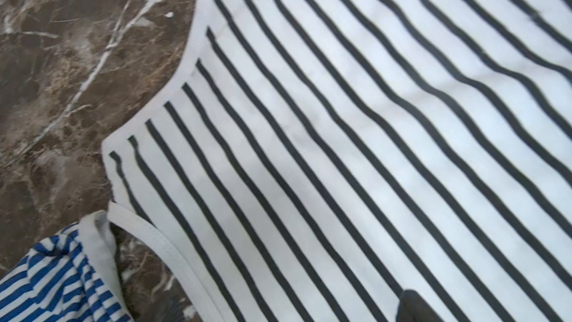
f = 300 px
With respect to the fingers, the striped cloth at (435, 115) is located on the right.
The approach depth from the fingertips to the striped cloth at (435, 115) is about 108 millimetres.
